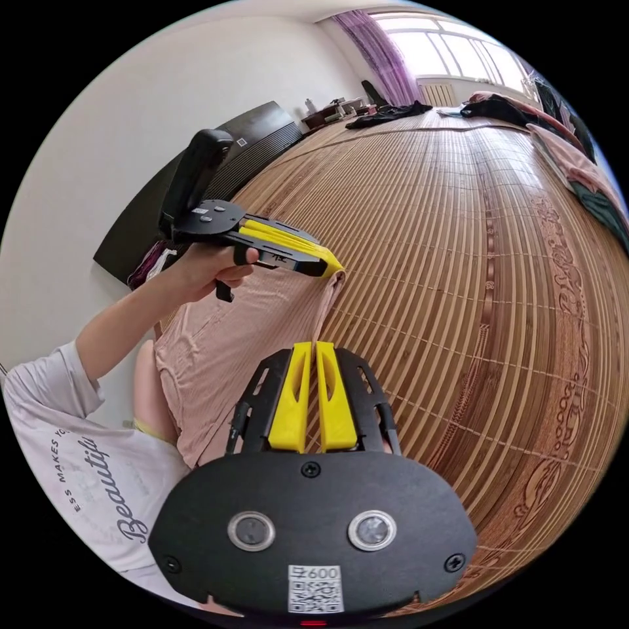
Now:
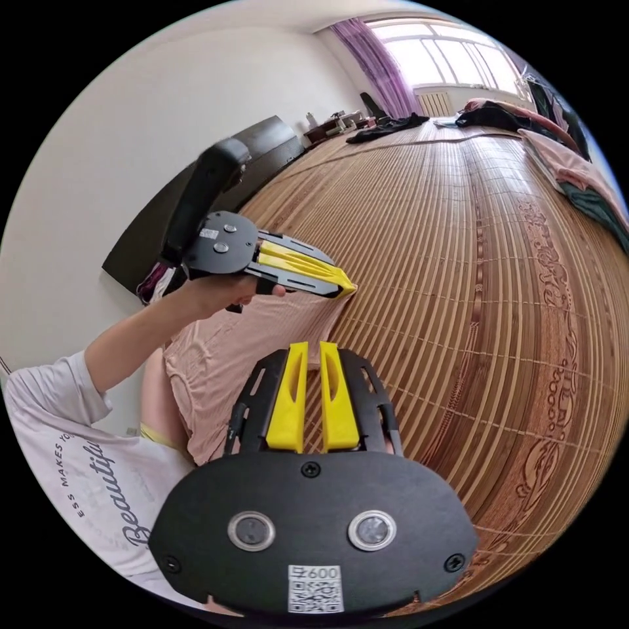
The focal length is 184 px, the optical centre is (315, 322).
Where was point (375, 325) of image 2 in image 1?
[373, 322]
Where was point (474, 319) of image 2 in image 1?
[484, 321]
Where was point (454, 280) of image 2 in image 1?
[462, 275]
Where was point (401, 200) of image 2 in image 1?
[404, 184]
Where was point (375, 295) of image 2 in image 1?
[373, 287]
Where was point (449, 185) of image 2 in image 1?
[455, 173]
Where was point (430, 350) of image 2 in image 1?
[434, 353]
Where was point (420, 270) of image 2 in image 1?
[424, 262]
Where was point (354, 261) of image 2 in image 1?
[350, 247]
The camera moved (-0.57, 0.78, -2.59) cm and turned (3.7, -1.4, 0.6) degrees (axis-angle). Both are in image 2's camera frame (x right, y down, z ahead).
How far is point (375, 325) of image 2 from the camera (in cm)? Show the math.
Match in image 1: (373, 322)
Lens distortion: small
Corrected for the turn = (373, 322) rotated by (-3.7, 1.4, -0.6) degrees = (378, 333)
Parallax in y = 333 - 325 = 8 px, too small to triangulate
Depth ≈ 21.8 cm
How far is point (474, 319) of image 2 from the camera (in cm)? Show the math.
Match in image 1: (484, 321)
Lens distortion: too large to triangulate
Depth ≈ 15.2 cm
